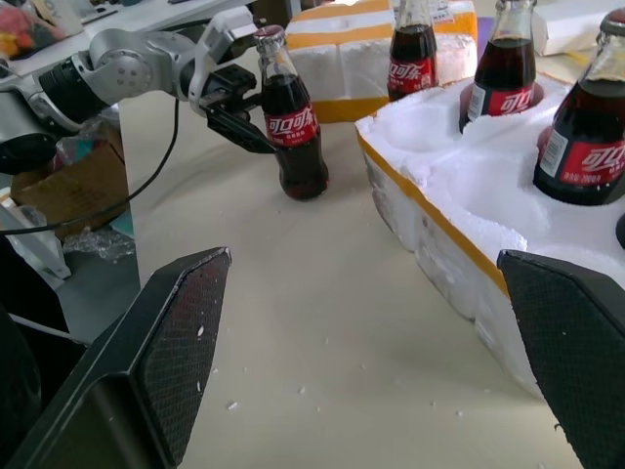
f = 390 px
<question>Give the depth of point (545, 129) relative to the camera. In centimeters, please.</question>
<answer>28.1 cm</answer>
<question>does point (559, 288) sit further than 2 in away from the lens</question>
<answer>yes</answer>
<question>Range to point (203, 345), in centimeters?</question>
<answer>8.1 cm</answer>
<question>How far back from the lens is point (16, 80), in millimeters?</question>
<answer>400 mm</answer>
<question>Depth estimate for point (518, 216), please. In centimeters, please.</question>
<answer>26.4 cm</answer>
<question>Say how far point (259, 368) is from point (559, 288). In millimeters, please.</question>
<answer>262 mm</answer>
